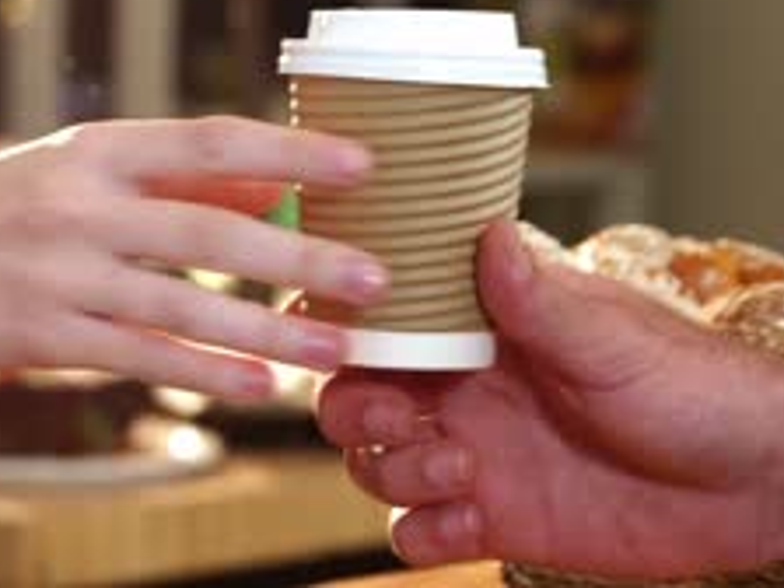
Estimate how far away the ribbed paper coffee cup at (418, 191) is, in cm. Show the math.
Edges: (412, 10), (412, 371)
Actual span ≈ 11.5 cm
Span in the image = 371 − 10 = 361 px
Focal length ≈ 3440 px
Distance from the camera = focal length × actual span ÷ span in the image = 3440 × 11.5 ÷ 361 = 109.6 cm
